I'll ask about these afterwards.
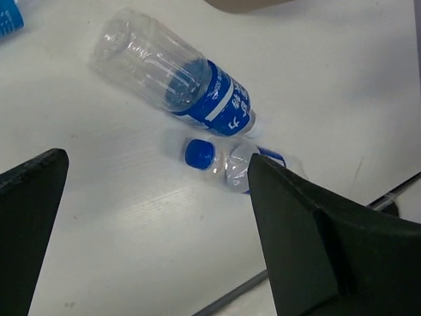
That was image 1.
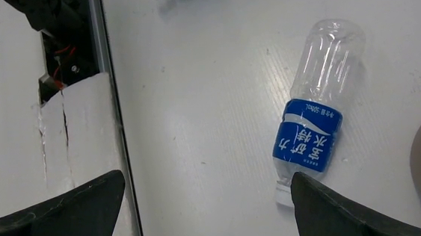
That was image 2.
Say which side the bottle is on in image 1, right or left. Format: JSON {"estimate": "left"}
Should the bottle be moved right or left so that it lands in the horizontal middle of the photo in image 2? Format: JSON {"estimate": "left"}
